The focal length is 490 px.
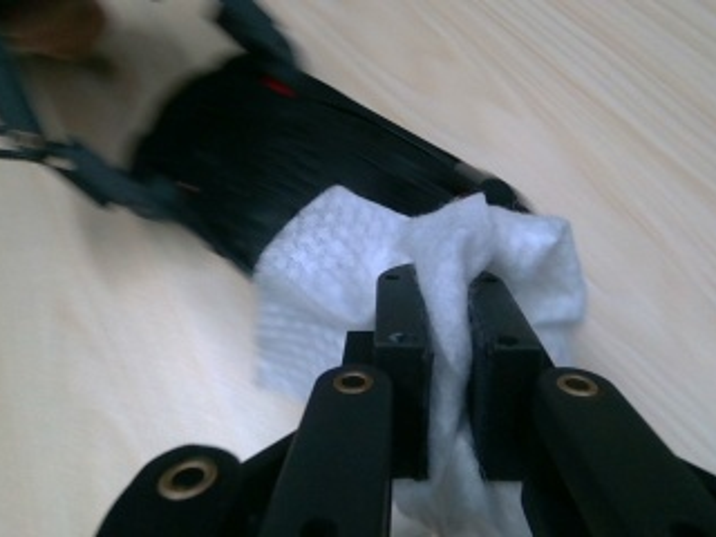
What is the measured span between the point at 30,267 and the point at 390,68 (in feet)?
0.549

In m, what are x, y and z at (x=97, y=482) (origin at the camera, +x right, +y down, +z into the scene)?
(-0.077, 0.064, 0.149)

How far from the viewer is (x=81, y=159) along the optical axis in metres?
0.159

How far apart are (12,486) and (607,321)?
0.621 feet

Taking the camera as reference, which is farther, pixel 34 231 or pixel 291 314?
pixel 34 231

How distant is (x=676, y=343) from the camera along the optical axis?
0.144 meters

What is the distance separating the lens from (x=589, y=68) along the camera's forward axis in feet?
0.665

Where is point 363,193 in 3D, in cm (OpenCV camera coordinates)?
(0.2, -2.3, 15.2)

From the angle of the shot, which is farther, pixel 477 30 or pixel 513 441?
pixel 477 30

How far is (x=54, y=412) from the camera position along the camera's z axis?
161 millimetres

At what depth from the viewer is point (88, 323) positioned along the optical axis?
0.175 metres

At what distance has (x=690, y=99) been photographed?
0.187 meters

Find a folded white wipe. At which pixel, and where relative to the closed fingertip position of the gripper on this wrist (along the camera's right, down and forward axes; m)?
[332,262], offset (-0.021, -0.008, 0.002)

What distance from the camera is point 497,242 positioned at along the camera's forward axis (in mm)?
102

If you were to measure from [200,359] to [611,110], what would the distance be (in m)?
0.183

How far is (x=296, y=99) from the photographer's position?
0.561 feet

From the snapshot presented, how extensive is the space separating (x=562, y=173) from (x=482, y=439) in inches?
5.29

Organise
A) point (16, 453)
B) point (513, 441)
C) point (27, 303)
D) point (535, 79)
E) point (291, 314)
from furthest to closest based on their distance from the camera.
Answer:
point (535, 79) → point (27, 303) → point (16, 453) → point (291, 314) → point (513, 441)
